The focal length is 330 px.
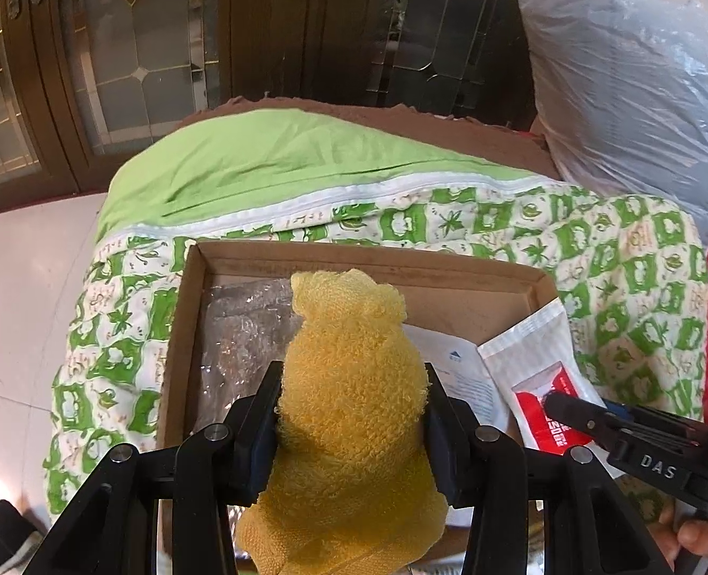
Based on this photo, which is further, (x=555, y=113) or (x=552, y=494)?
(x=555, y=113)

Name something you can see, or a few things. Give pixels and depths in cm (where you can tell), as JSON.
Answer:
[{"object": "clear plastic bag", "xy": [240, 328]}, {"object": "large grey plastic bag", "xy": [631, 76]}, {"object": "fluffy yellow towel", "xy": [348, 404], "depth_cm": 8.9}, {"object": "shallow cardboard box", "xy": [374, 259], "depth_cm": 24.0}, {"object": "black shoe", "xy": [5, 537]}, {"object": "green sheet", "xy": [272, 157], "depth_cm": 27.5}]

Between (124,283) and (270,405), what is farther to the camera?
(124,283)

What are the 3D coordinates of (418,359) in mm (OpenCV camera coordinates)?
(21, 24, 105)

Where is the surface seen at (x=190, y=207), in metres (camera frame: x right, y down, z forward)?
(-0.155, -0.077, 0.279)

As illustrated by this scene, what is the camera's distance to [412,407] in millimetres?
94

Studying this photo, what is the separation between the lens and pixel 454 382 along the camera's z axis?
21.5 cm

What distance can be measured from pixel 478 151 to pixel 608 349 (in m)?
0.35

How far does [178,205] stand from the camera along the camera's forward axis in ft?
0.91

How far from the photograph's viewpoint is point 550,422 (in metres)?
0.18

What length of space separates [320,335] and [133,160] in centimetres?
34.3

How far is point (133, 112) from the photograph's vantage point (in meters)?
0.74

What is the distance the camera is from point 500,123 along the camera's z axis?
93.4 cm

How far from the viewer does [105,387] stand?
174mm

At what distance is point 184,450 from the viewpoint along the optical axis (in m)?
0.07

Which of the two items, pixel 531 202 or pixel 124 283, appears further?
pixel 531 202

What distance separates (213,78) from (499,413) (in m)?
0.98

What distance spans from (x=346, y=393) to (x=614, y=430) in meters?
0.15
